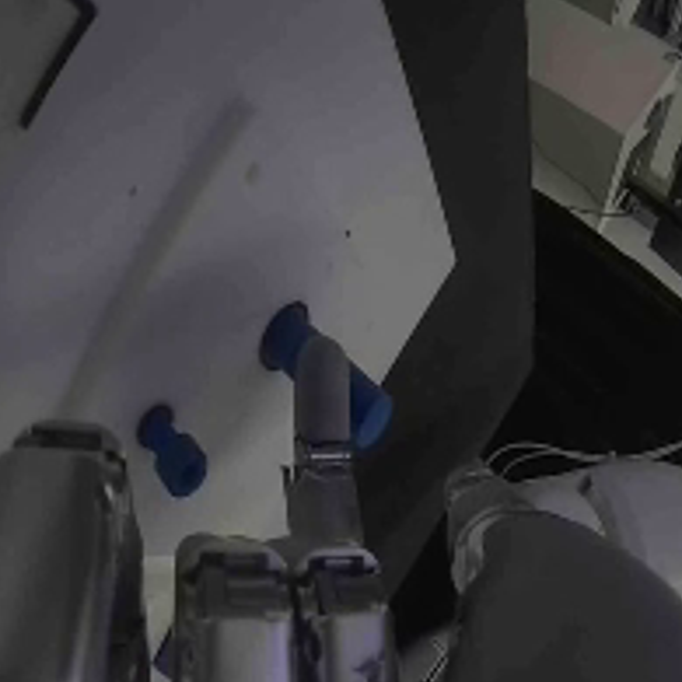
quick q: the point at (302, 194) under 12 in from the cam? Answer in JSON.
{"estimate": true}

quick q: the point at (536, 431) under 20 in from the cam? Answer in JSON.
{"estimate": false}

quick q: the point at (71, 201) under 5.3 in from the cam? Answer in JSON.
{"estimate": true}

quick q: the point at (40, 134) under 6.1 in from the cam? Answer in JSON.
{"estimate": true}

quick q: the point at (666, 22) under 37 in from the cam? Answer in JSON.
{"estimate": false}

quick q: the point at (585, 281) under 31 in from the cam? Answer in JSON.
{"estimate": false}

